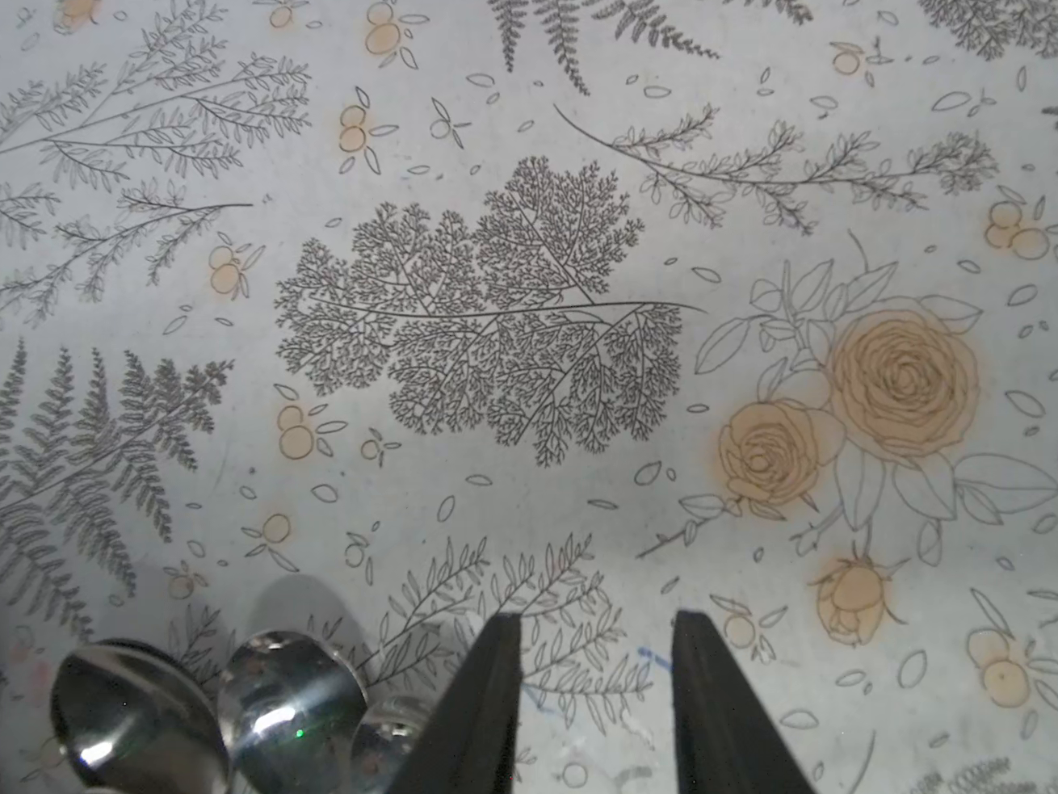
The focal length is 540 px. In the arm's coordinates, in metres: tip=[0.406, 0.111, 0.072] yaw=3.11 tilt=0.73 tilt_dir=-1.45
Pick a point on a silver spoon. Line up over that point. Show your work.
Silver spoon: pixel (137, 732)
Going straight down, the gripper lands at: (626, 587)
Gap right in the image ≈ -0.129 m
Gap up in the image ≈ -0.035 m
Image right, in the arm's axes = (cos(yaw), sin(yaw)) = (cos(3.11), sin(3.11)) = (-1.000, 0.032)
Image up, in the arm's axes = (-sin(yaw), cos(yaw)) = (-0.032, -1.000)
Move = gap right · image right + gap up · image up = -0.129 · (-1.000, 0.032) + (-0.035) · (-0.032, -1.000) = (0.130, 0.031) m
New position = tip + move = (0.406, 0.111) + (0.130, 0.031) = (0.536, 0.142) m
Length of the move = √(0.130² + 0.031²) = 0.134 m
Lined up already (within 0.02 m)? 0.134 ≥ 0.02, so no
